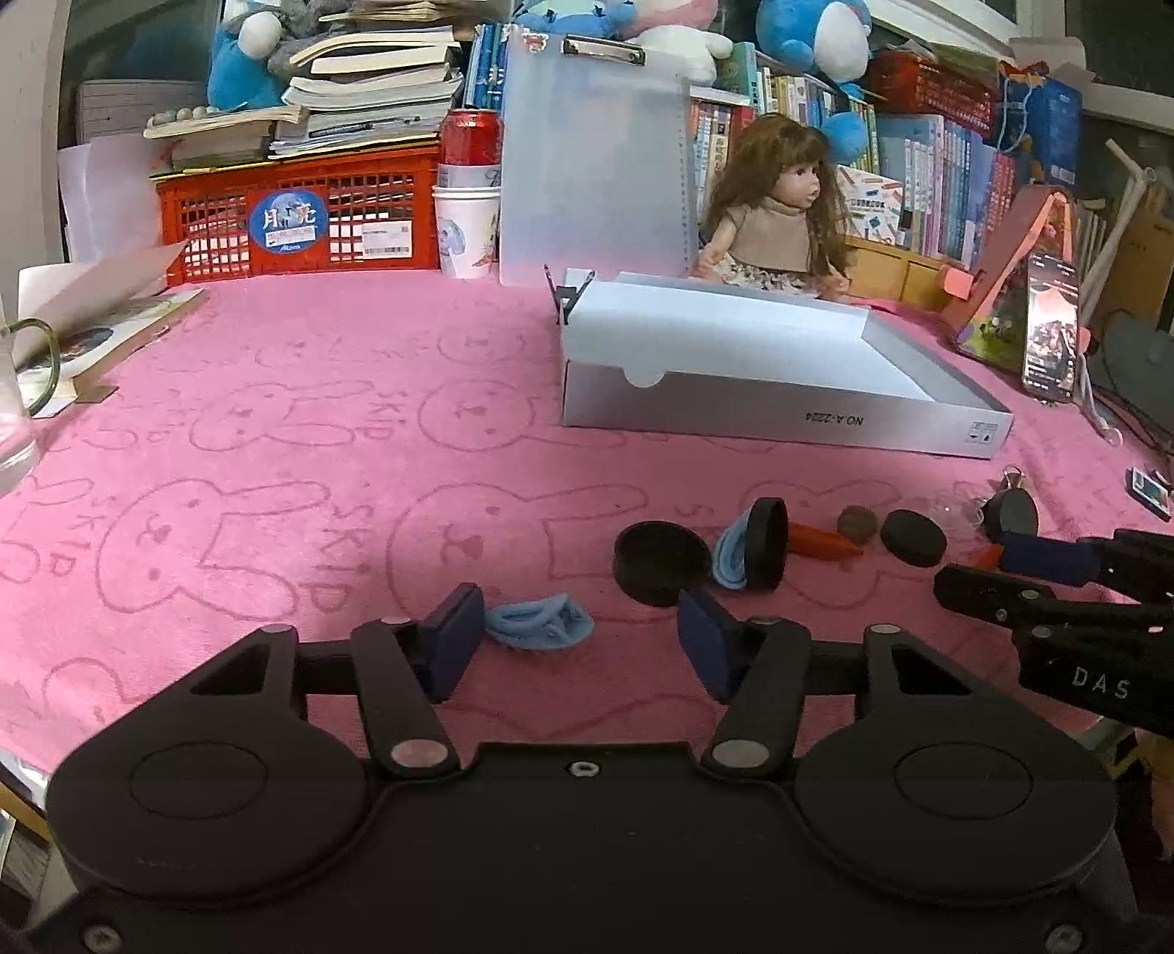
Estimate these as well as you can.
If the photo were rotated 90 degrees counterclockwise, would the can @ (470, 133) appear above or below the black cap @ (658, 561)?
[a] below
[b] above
a

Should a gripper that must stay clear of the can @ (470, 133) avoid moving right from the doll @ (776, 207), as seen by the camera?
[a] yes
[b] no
b

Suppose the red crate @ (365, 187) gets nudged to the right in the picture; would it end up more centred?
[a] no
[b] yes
b

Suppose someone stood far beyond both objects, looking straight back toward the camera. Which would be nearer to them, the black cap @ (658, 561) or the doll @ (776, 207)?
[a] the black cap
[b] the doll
b

